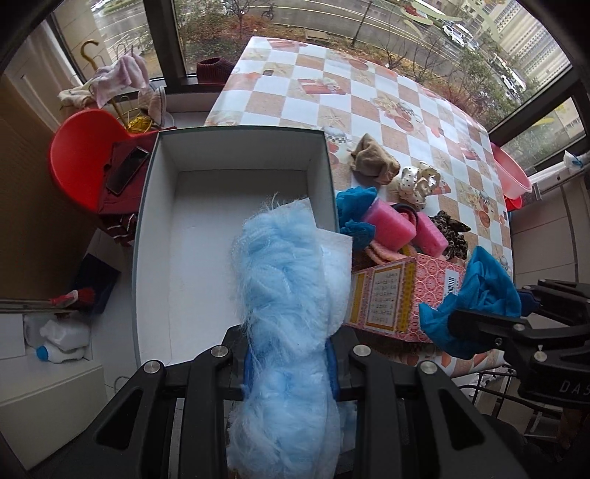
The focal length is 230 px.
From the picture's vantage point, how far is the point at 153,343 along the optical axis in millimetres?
205

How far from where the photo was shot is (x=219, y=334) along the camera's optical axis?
0.889 feet

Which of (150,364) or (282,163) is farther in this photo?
(282,163)

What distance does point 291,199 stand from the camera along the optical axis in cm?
32.1

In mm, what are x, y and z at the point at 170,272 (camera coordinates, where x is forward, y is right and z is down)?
(277, -160, 28)

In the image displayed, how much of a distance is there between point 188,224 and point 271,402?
0.278 meters

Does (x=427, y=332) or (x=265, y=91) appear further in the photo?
(x=265, y=91)

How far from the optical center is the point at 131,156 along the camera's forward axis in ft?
1.748

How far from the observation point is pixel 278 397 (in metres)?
0.067

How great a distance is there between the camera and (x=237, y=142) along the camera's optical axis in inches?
10.03

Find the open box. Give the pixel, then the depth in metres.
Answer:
(236, 136), 0.242 metres

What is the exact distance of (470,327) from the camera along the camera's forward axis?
0.094 meters

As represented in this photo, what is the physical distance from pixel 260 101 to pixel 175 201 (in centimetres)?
23.9

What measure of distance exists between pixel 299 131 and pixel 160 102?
2.781 feet

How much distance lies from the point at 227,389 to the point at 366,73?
24.91 inches

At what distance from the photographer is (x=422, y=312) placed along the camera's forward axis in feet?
0.450

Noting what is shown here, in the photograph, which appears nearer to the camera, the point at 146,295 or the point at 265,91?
the point at 146,295

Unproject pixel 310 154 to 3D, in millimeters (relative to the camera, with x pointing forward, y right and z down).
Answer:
(291, 29, -134)
